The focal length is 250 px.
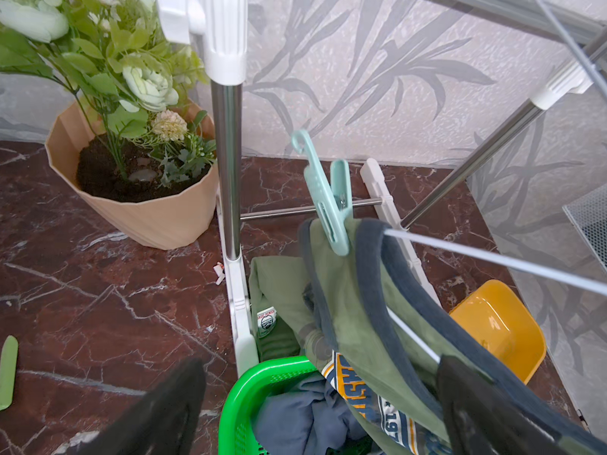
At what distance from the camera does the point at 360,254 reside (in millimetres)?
151

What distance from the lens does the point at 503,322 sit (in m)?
0.554

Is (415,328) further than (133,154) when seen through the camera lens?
No

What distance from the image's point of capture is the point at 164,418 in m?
0.076

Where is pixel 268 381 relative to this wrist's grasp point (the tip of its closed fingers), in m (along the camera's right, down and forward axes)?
(-0.056, 0.156, 0.275)

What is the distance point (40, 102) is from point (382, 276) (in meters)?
0.645

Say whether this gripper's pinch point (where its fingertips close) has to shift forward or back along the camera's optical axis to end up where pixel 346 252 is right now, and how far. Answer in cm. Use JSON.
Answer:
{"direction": "forward", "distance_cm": 6.7}

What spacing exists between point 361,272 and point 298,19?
0.442 metres

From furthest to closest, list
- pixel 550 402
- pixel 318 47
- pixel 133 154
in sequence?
pixel 550 402 → pixel 318 47 → pixel 133 154

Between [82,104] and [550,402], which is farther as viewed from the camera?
[550,402]

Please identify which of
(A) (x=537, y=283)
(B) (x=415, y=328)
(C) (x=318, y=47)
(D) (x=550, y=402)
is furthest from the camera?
(A) (x=537, y=283)

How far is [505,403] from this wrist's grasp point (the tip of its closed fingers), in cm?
5.7

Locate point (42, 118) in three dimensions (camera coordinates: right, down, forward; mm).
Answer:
(-475, -187, 499)

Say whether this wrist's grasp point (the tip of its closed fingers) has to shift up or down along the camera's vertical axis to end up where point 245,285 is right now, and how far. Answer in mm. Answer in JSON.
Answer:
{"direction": "down", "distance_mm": 44}

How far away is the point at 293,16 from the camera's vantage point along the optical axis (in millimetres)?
416

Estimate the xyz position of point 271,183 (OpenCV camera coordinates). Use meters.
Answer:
(-0.072, -0.096, 0.600)

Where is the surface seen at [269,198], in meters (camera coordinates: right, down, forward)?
(-0.074, -0.060, 0.579)

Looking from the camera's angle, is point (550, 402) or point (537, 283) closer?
point (550, 402)

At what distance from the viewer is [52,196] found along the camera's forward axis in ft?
1.584

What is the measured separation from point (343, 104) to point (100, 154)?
454 millimetres

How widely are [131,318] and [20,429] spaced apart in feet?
0.503

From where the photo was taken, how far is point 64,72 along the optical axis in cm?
26.4

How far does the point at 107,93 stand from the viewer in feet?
0.898

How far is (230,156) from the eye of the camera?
0.239 m

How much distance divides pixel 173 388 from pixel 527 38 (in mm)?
769

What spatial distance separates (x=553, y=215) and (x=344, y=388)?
70.5cm

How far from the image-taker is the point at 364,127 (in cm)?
63.7
